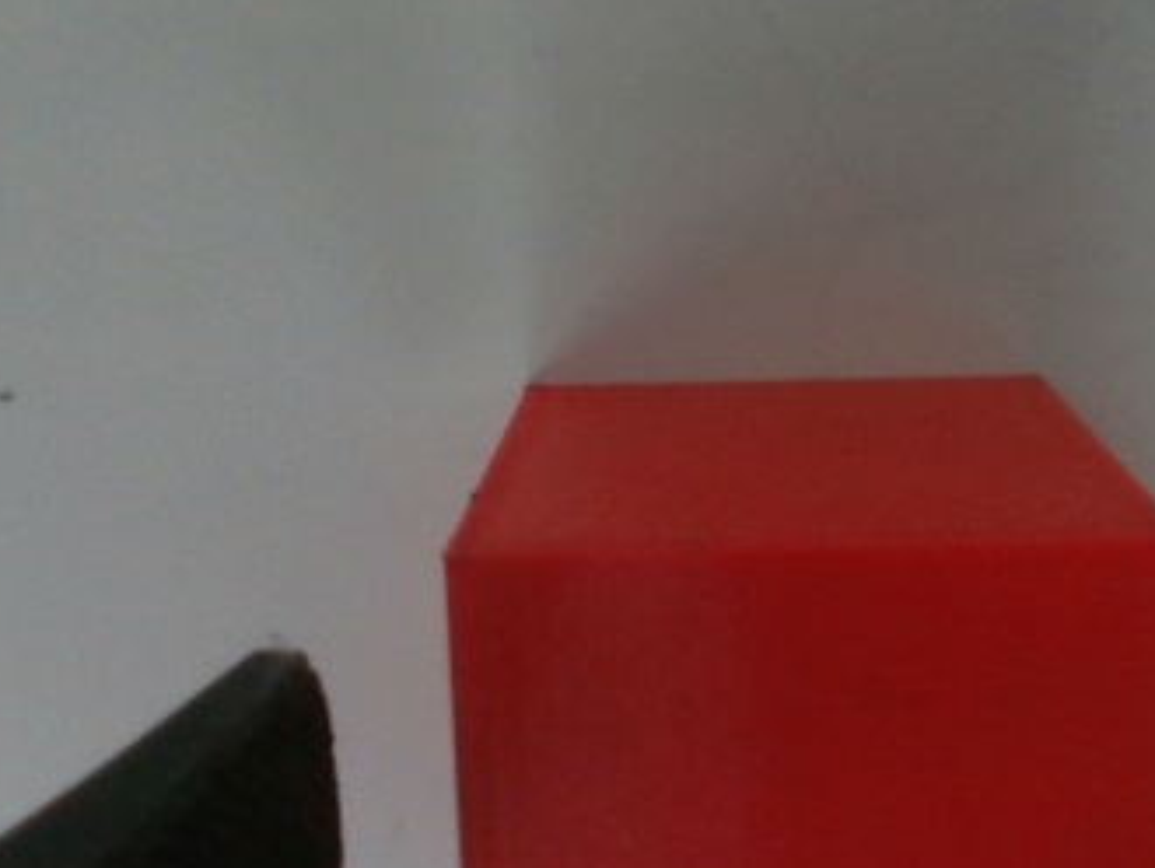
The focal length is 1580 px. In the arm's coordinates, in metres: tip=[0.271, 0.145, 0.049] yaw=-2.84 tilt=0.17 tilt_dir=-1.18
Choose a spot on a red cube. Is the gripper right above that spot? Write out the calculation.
Red cube: pixel (817, 666)
Where the gripper would land: (817, 787)
Gap right in the picture: about -0.001 m
Gap up in the picture: about 0.012 m
Picture right, in the arm's axes = (cos(yaw), sin(yaw)) = (cos(-2.84), sin(-2.84)) = (-0.955, -0.297)
Picture up, in the arm's axes = (-sin(yaw), cos(yaw)) = (0.297, -0.955)
Move = gap right * picture right + gap up * picture up = -0.001 * (-0.955, -0.297) + 0.012 * (0.297, -0.955) = (0.005, -0.011) m
Goal = tip + move = (0.271, 0.145) + (0.005, -0.011) = (0.276, 0.134) m
Length of the move = sqrt(0.005^2 + (-0.011)^2) = 0.012 m
Lined up (within 0.02 m)? 0.012 < 0.02, so yes
